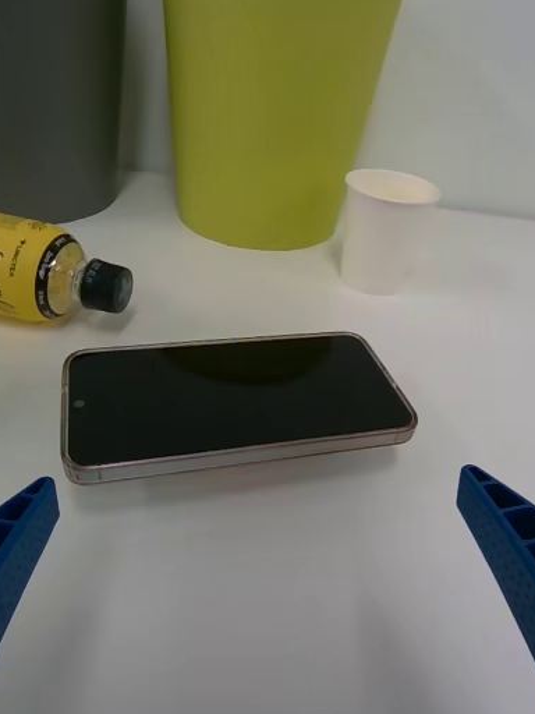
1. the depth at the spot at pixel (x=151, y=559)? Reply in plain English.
I'd estimate 23.3 cm.
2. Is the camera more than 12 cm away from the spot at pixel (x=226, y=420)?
Yes.
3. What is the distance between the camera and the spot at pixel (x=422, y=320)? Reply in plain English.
Approximately 41.8 cm.
